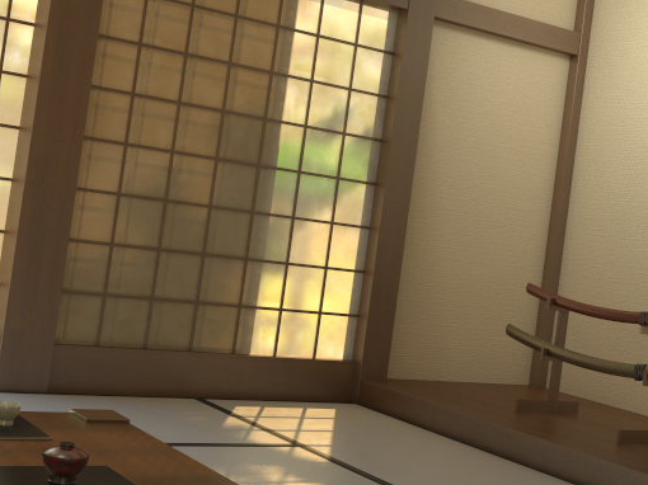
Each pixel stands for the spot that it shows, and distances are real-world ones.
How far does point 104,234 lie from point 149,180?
0.35 m

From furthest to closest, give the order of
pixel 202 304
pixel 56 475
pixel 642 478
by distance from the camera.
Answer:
pixel 202 304
pixel 642 478
pixel 56 475

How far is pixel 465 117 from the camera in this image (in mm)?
6672

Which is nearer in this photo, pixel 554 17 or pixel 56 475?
pixel 56 475

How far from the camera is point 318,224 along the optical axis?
20.3 ft

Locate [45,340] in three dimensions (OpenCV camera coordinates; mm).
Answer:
(-1308, 460, 5299)

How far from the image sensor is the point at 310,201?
6147mm

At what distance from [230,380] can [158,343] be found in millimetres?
451

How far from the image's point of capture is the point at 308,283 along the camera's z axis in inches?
244

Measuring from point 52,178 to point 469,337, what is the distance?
2.80 meters

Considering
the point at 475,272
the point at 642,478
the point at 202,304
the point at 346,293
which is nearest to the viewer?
the point at 642,478

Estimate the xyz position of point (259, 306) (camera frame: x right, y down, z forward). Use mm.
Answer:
(-343, 340, 6028)

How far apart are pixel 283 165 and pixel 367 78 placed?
0.73 m

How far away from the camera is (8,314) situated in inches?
204

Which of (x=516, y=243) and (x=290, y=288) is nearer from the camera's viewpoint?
(x=290, y=288)

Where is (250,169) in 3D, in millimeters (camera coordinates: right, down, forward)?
(-386, -386, 5928)

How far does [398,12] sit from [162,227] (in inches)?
74.1

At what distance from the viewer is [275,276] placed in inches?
239

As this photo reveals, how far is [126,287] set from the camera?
560cm

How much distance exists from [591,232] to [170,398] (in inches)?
112

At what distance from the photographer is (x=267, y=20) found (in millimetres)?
5900

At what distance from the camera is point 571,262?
23.1 feet

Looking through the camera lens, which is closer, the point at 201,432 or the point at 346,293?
the point at 201,432
